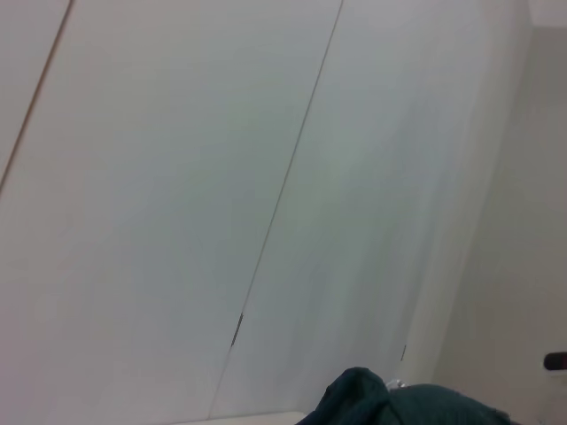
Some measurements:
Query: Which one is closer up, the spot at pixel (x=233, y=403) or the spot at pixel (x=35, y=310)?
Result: the spot at pixel (x=35, y=310)
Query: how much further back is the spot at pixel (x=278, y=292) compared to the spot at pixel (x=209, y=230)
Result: 6.3 inches
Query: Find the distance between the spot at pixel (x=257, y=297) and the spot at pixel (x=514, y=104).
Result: 45.6 inches
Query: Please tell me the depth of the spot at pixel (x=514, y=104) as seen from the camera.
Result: 61.2 inches
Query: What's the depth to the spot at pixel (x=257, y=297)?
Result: 29.2 inches
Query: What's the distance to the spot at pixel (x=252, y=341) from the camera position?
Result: 30.0 inches
